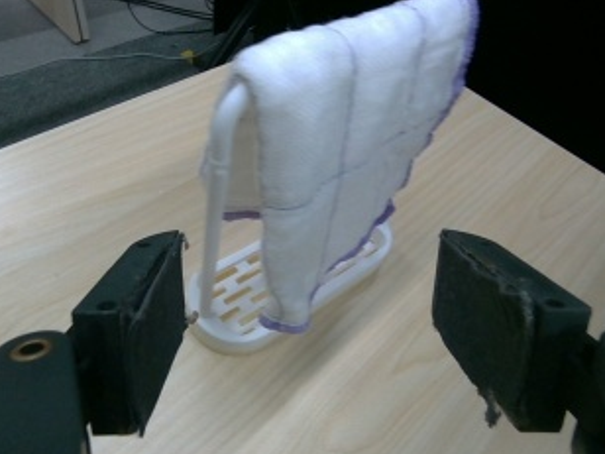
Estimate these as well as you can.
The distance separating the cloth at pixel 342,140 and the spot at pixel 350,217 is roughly 6.1 centimetres.
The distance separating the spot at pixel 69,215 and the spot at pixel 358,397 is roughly 24.6 centimetres.
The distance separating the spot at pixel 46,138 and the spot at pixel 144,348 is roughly 35.5 centimetres.
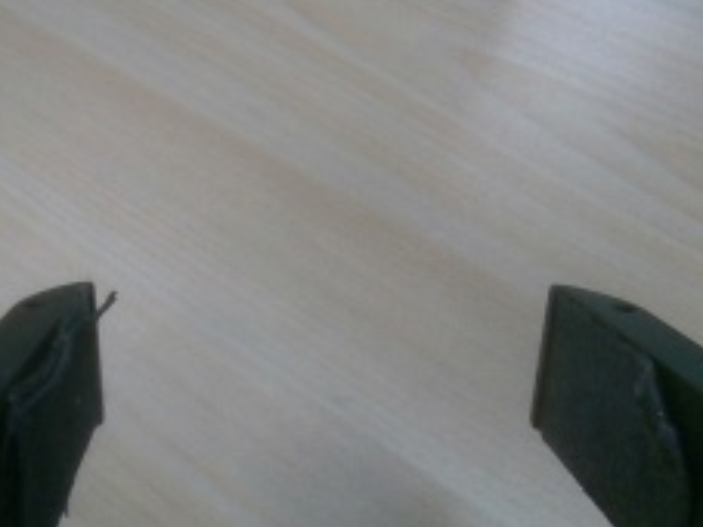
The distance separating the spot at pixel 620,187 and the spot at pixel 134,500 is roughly 14.1 centimetres.
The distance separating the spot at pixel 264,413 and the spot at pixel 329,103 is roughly 9.2 centimetres.
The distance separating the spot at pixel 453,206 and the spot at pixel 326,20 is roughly 7.7 centimetres.
